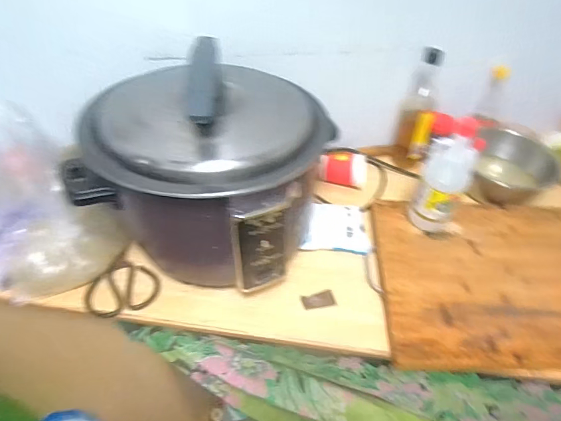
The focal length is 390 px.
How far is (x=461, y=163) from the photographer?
64.6cm

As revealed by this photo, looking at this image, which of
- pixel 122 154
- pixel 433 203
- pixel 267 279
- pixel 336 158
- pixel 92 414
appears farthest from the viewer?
pixel 92 414

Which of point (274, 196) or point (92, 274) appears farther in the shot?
point (92, 274)

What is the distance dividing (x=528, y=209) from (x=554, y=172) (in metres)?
0.093

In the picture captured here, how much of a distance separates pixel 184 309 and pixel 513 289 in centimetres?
56.1

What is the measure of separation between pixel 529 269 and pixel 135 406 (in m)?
1.064

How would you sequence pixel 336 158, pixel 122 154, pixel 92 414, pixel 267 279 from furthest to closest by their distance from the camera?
pixel 92 414
pixel 336 158
pixel 267 279
pixel 122 154

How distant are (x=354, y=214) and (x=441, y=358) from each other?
0.319 meters

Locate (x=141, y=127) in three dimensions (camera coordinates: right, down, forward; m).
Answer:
(-0.173, -0.104, 0.546)

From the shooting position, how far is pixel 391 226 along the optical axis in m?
0.737

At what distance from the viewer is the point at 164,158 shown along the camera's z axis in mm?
533

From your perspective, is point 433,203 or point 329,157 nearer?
point 433,203

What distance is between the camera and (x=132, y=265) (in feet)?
2.282

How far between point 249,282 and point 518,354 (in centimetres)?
42.4

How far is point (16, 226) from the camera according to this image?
689 millimetres

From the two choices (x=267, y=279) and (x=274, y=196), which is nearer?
(x=274, y=196)

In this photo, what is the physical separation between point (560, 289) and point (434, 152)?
13.28 inches

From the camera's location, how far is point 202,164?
0.532m

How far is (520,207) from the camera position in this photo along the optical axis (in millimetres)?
793

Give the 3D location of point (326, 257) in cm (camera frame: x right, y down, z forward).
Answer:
(8.8, 8.9, 71.4)

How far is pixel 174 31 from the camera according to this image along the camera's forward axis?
0.884 meters

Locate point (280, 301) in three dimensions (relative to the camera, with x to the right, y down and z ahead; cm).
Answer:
(0.2, 16.3, 68.7)

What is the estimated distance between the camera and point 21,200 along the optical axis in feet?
2.228
